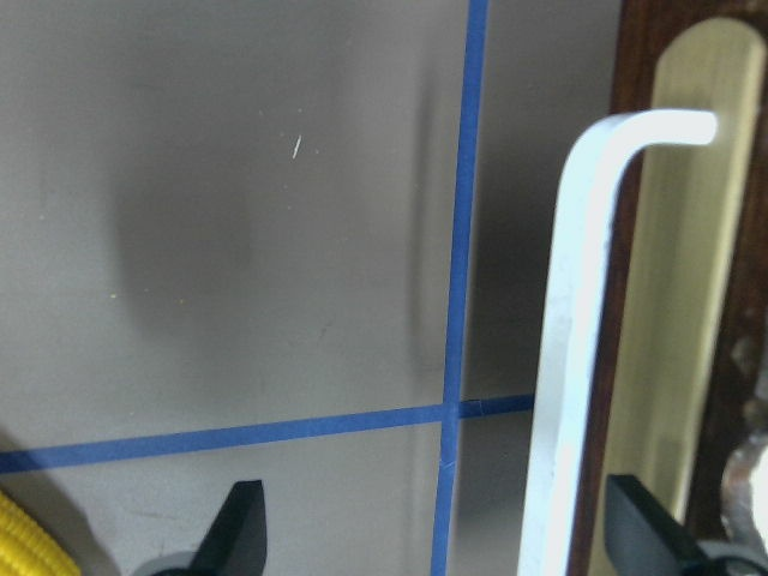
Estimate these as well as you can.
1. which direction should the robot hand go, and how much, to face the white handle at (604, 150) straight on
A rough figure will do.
4cm right, 9cm up
